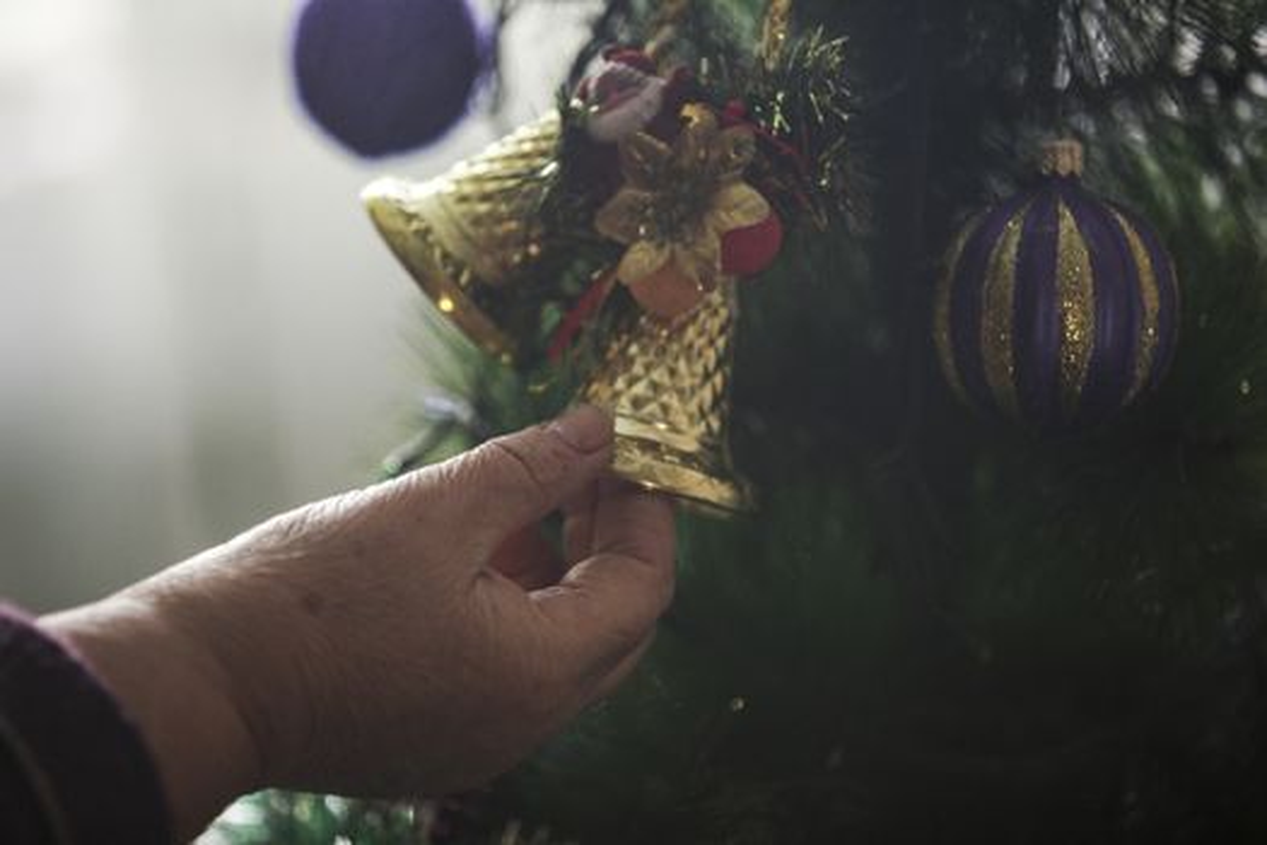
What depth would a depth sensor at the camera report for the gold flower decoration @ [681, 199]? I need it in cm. 58.8 cm.
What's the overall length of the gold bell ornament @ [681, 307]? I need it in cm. 11.4 cm.
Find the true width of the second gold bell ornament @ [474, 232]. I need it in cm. 5.6 cm.
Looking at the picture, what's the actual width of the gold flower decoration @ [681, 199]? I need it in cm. 5.6 cm.
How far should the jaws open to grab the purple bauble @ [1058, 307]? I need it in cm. 7.0 cm.
